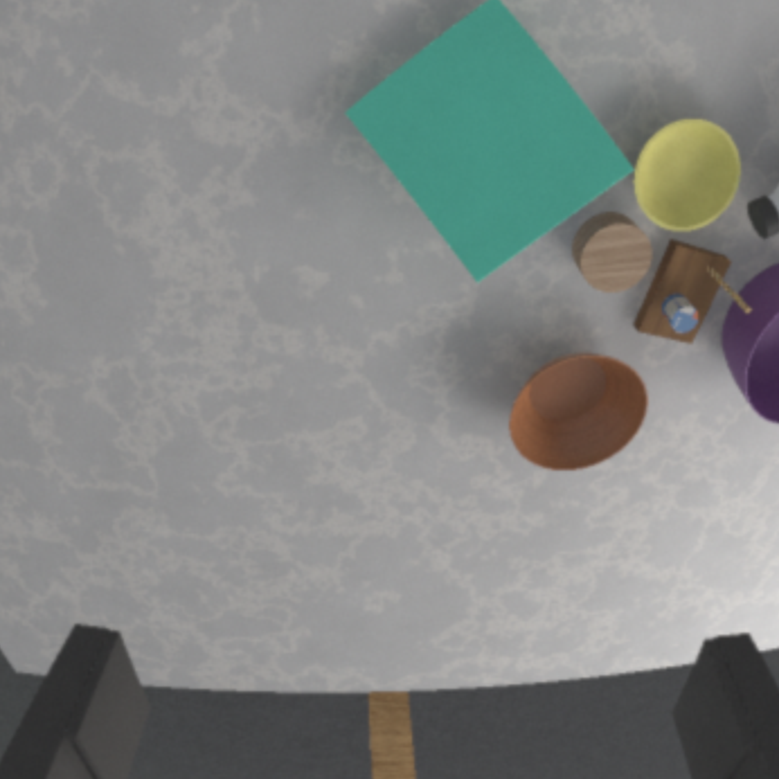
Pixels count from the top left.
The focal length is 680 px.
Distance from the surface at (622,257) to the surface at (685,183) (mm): 75
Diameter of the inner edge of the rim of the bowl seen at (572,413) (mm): 112
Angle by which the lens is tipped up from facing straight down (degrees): 36
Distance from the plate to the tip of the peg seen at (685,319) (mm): 22
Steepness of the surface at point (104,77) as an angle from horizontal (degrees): 0
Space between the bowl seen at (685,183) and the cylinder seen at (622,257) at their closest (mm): 10
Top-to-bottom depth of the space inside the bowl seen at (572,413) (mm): 38
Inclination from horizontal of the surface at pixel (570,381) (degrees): 0
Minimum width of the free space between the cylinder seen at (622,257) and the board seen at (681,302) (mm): 21
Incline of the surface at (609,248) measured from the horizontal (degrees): 0
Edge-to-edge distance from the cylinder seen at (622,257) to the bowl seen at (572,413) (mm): 47
